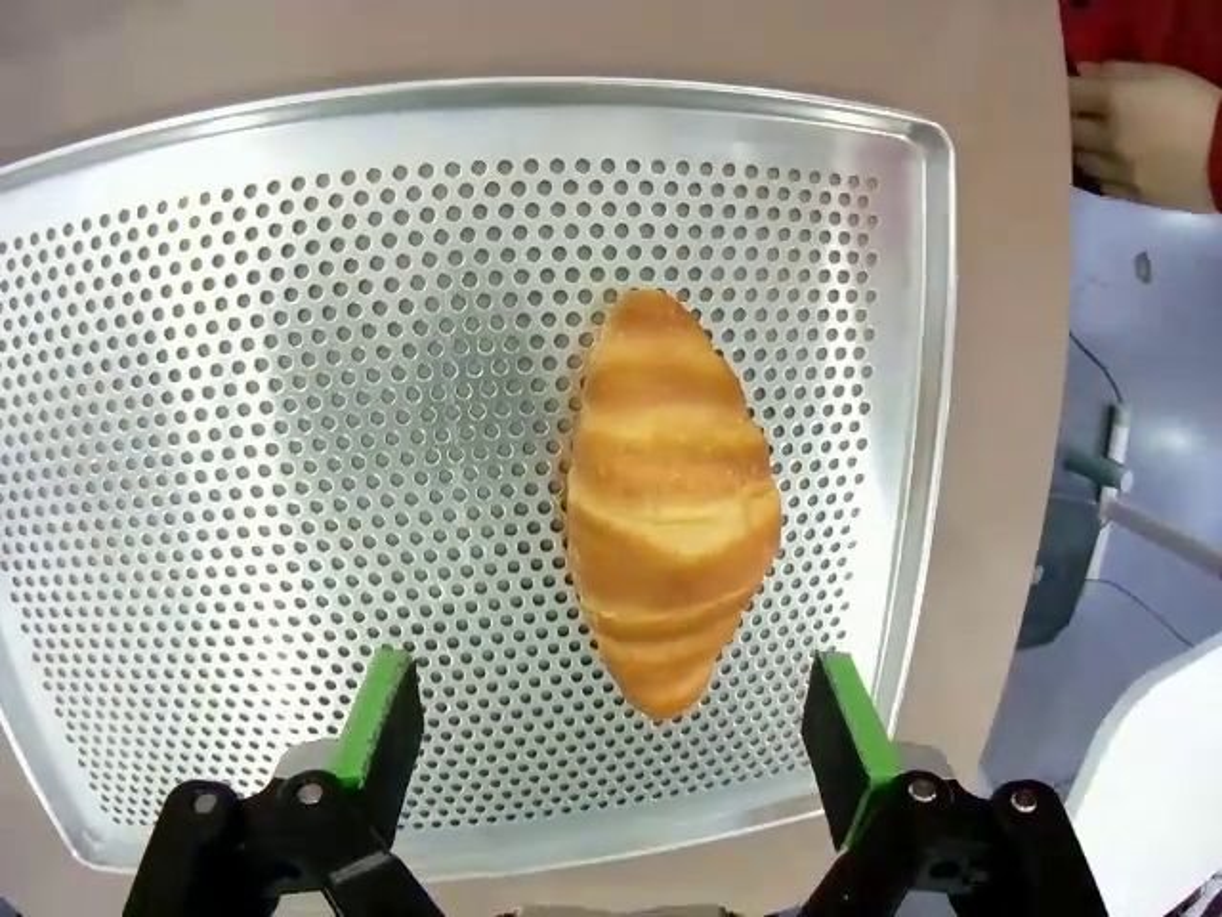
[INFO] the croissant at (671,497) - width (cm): 6.6
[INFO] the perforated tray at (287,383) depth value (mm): 204
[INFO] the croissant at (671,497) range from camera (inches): 7.6
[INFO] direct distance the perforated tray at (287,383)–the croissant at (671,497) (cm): 12.6
